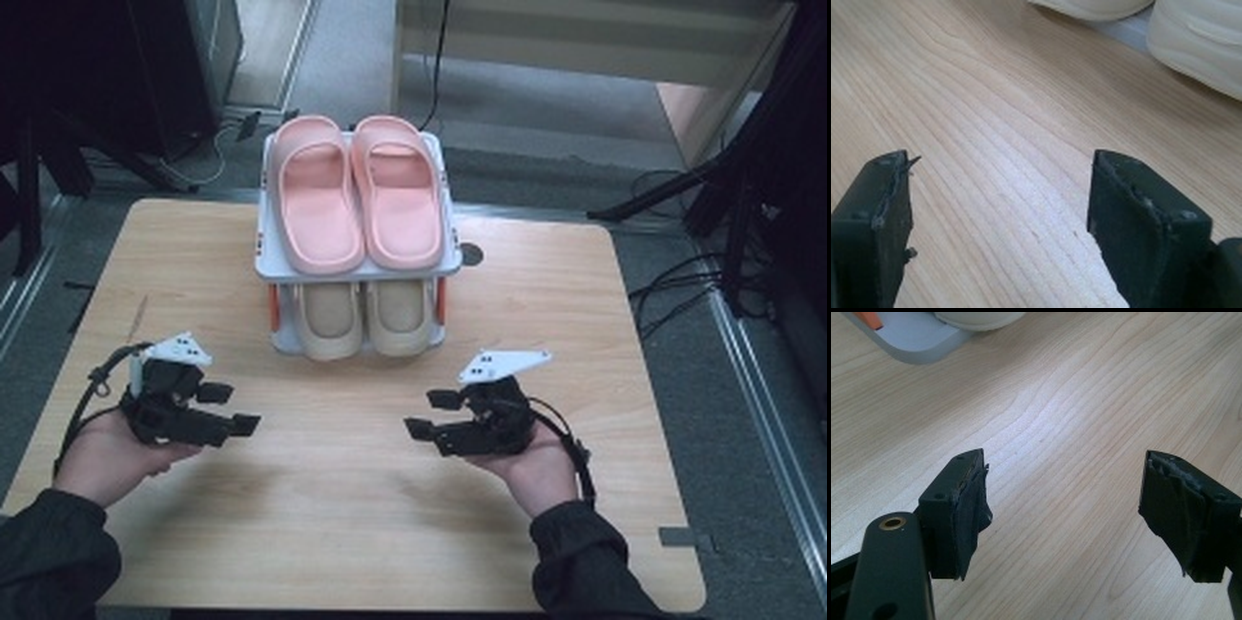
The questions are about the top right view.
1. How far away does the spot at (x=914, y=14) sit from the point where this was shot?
11.1 in
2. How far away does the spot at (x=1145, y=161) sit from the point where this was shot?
7.9 in
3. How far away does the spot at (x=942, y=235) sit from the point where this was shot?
7.3 in
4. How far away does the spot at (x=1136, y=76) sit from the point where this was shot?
9.0 in
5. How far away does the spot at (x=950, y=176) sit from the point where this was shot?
8.0 in
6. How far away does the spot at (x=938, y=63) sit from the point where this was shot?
9.9 in
